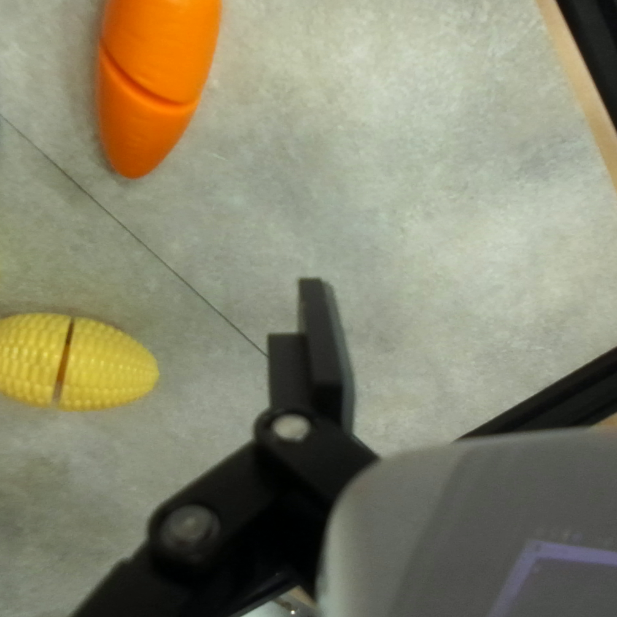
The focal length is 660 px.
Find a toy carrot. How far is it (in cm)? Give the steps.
Location: (159, 28)
Endpoints: (98, 56), (207, 71)
Size in the image = √((207 - 98)² + (71 - 56)²) = 110 px
Physical size ≈ 3.2 cm
Depth = focal length · physical size / size in the image = 660 · 3.2 / 110 = 19.2 cm
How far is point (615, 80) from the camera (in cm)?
24.9
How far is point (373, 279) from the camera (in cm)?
28.4
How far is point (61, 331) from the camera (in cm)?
25.2
